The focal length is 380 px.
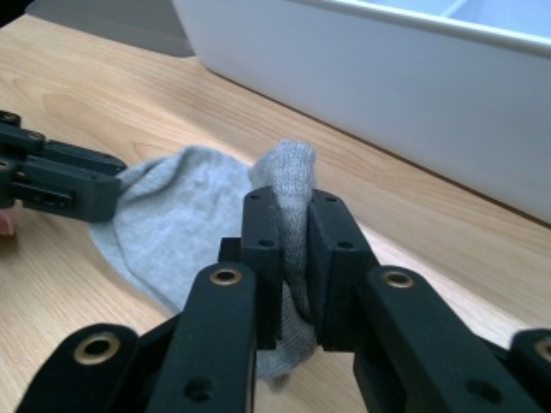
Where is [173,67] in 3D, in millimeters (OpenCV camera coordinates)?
(-80, -108, 287)

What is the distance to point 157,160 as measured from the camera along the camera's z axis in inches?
7.59

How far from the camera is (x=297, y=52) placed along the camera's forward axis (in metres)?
0.19

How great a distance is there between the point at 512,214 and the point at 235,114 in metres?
0.16

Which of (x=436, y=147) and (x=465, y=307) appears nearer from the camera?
(x=465, y=307)

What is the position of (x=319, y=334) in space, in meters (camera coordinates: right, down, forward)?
(0.009, 0.028, 0.082)

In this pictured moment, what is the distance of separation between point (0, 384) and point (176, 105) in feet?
0.61

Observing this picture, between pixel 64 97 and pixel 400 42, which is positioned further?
pixel 64 97

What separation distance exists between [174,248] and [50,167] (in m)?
0.07

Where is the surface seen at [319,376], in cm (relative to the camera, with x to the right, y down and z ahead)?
(1.6, 6.3, 13.9)

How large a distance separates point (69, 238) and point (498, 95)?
8.25 inches

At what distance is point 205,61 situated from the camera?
0.858 ft

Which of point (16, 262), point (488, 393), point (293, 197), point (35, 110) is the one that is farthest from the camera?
point (35, 110)

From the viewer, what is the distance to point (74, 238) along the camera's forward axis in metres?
0.20

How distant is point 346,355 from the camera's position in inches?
5.56

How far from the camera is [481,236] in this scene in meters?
0.16

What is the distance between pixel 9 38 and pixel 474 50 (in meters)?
0.45

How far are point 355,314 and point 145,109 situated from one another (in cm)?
23.3

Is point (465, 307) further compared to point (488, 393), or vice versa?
point (465, 307)

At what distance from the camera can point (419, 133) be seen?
16.8 centimetres

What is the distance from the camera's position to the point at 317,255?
0.09 meters

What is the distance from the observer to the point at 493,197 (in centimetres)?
16.5

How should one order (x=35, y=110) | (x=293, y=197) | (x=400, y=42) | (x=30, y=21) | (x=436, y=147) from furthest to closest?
(x=30, y=21), (x=35, y=110), (x=436, y=147), (x=400, y=42), (x=293, y=197)
